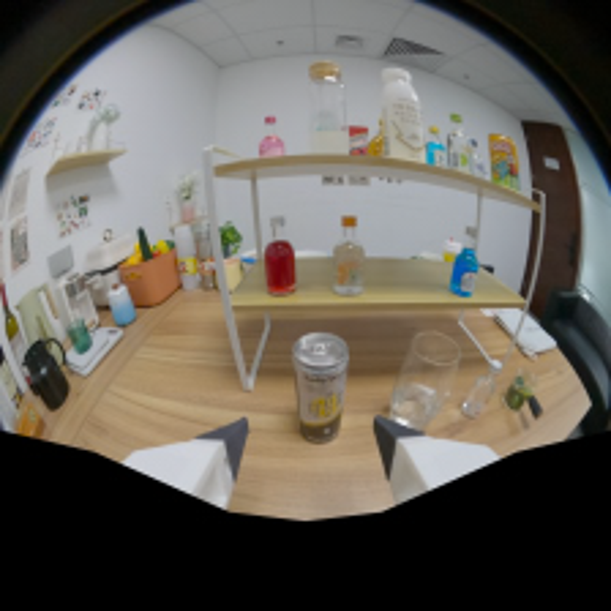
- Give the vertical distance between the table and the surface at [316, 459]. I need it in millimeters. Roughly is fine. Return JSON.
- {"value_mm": 0}
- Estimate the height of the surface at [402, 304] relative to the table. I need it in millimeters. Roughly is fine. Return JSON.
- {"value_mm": 156}
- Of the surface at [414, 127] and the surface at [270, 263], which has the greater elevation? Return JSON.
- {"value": "surface at [414, 127]"}
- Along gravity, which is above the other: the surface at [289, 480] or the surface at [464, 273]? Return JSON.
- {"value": "surface at [464, 273]"}
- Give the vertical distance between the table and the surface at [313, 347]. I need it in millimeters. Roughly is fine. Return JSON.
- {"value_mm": 144}
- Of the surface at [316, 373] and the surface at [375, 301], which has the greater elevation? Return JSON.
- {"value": "surface at [375, 301]"}
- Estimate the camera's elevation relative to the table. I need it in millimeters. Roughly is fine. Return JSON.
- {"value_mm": 290}
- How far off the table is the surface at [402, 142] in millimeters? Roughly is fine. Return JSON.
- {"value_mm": 353}
